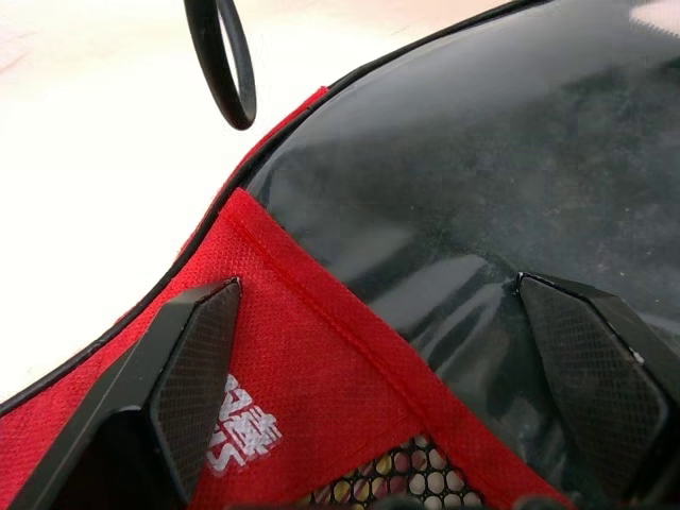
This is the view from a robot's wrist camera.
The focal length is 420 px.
In the actual world, the black panel seen at <510, 158> is how far from the red fabric seen at <307, 361>? (Unit: mm) Return JSON.
Answer:
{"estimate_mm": 75}
In terms of distance to the camera, which is greater: point <580, 415> or point <435, 209>? Return JSON.
Answer:
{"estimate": "point <435, 209>"}
Depth check: which is nearer the camera, the red fabric seen at <307, 361> or point <532, 125>? Return JSON.
Answer:
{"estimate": "red fabric seen at <307, 361>"}
If I'm looking through this camera, how far away is the black panel seen at <510, 158>? (Unit: mm) Return JSON.
Answer:
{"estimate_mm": 112}
For this image, determine the depth of point <305, 112>. (Unit: mm) Return JSON.
Answer:
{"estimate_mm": 131}
Please identify which of point <403, 402> and point <599, 113> is nearest the camera. Return JSON.
Answer:
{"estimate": "point <403, 402>"}
